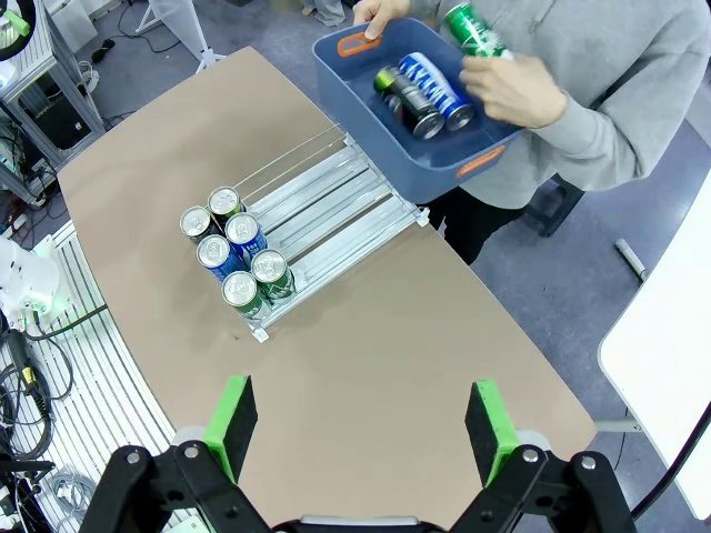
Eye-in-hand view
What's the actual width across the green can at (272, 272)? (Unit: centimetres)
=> 5.0 centimetres
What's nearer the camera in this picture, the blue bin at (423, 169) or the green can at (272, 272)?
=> The blue bin
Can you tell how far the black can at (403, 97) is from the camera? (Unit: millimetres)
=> 524 millimetres
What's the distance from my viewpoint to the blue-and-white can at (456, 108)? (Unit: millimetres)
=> 511 millimetres
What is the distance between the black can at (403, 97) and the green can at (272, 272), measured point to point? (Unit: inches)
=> 12.3 inches
